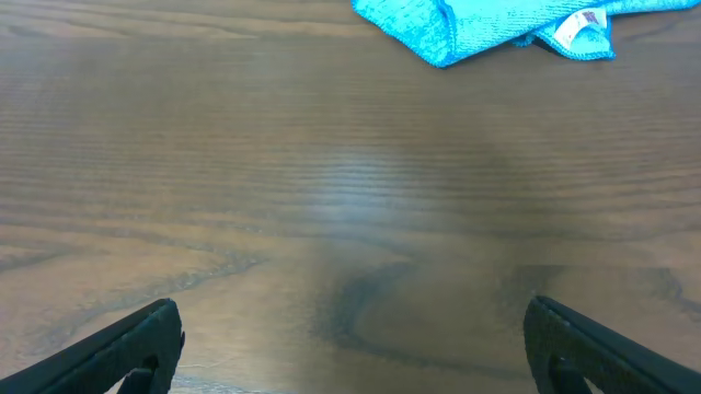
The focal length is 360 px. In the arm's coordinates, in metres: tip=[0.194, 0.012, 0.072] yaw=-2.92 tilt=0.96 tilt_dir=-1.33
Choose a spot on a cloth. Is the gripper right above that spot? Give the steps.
Cloth: at (446, 29)
Going straight down, the gripper lands at: (350, 359)
Gap right in the picture ≈ 0.070 m
Gap up in the picture ≈ 0.221 m
Picture right, in the arm's axes = (cos(yaw), sin(yaw)) = (cos(-2.92), sin(-2.92)) = (-0.976, -0.220)
Picture up, in the arm's axes = (-sin(yaw), cos(yaw)) = (0.220, -0.976)
Move = gap right × picture right + gap up × picture up = 0.070 × (-0.976, -0.220) + 0.221 × (0.220, -0.976) = (-0.020, -0.231) m
New position = tip + move = (0.194, 0.012) + (-0.020, -0.231) = (0.174, -0.219) m
Distance to move = √((-0.020)² + (-0.231)²) = 0.232 m
Lined up (within 0.02 m)? 0.232 ≥ 0.02, so no
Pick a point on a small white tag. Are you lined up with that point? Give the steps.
Small white tag: at (587, 16)
Going straight down, the gripper lands at: (350, 359)
Gap right in the picture ≈ 0.169 m
Gap up in the picture ≈ 0.220 m
Picture right, in the arm's axes = (cos(yaw), sin(yaw)) = (cos(-2.92), sin(-2.92)) = (-0.976, -0.220)
Picture up, in the arm's axes = (-sin(yaw), cos(yaw)) = (0.220, -0.976)
Move = gap right × picture right + gap up × picture up = 0.169 × (-0.976, -0.220) + 0.220 × (0.220, -0.976) = (-0.117, -0.252) m
New position = tip + move = (0.194, 0.012) + (-0.117, -0.252) = (0.077, -0.240) m
Distance to move = √((-0.117)² + (-0.252)²) = 0.278 m
Lined up (within 0.02 m)? 0.278 ≥ 0.02, so no
